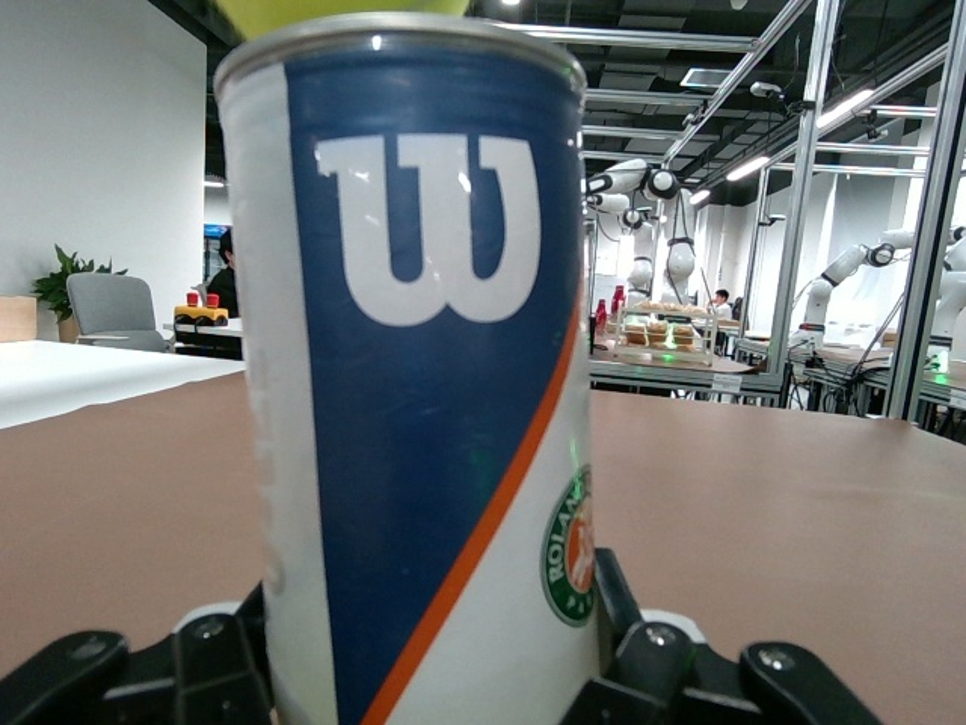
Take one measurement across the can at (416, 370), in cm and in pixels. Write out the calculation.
True size ≈ 5.6 cm
Edge pixels: (247, 374), (586, 366)
Apparent size = √((586 − 247)² + (374 − 366)²) = 339 px
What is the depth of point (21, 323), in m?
1.27
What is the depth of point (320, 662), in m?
0.09
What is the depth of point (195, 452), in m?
0.56
